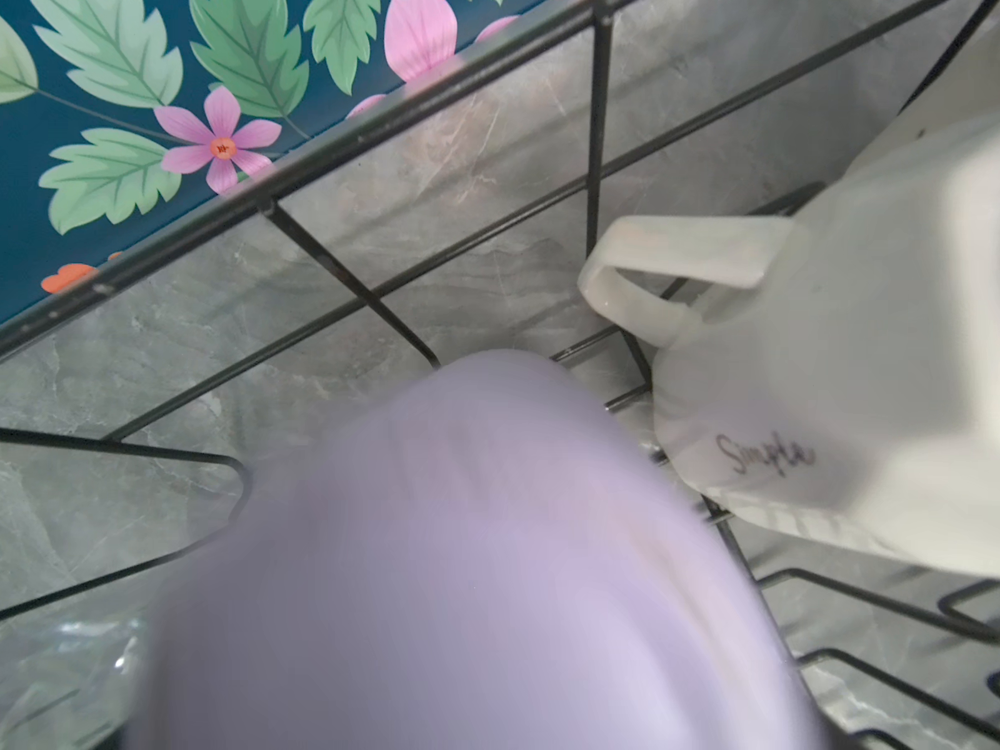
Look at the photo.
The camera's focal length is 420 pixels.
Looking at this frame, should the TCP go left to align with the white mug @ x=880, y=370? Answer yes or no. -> No.
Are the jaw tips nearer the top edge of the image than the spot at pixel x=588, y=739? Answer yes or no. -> Yes.
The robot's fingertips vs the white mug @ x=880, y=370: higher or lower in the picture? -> Lower.
